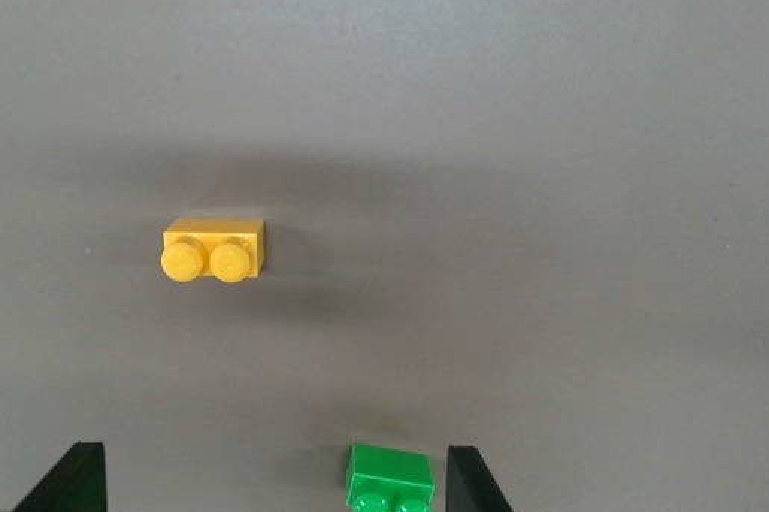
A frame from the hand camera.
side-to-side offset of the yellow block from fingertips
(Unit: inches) 2.5 in to the left.
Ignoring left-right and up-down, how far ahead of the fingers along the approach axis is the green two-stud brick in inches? 10.3 in.
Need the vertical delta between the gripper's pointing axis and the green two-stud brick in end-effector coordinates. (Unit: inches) 5.6 in down.
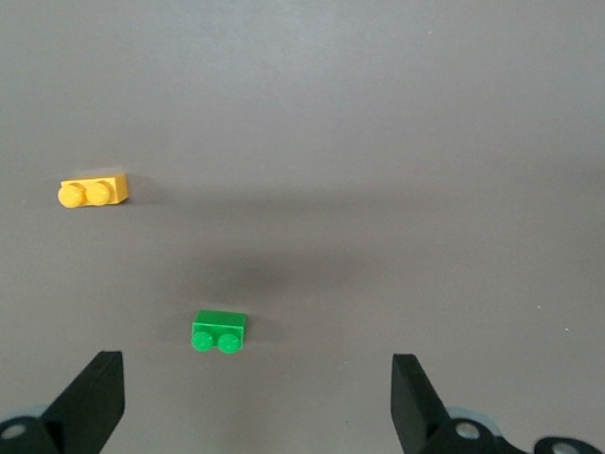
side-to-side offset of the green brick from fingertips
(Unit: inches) 2.9 in to the left.
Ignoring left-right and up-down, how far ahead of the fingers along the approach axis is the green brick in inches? 15.1 in.
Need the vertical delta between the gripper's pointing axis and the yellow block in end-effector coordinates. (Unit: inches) 1.2 in up.
